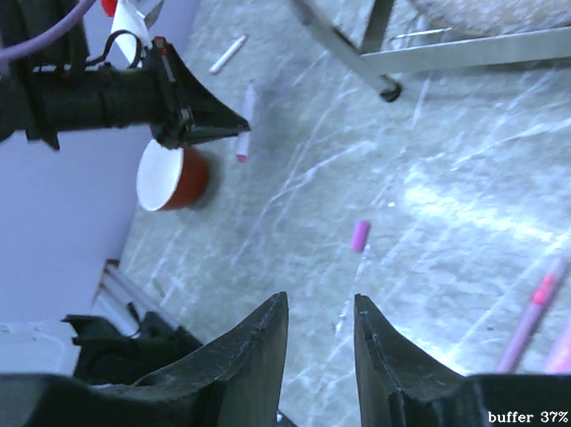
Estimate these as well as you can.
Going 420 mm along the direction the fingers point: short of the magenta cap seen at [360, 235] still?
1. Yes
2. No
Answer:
2
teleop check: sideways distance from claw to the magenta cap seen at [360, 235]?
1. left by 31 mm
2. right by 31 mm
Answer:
2
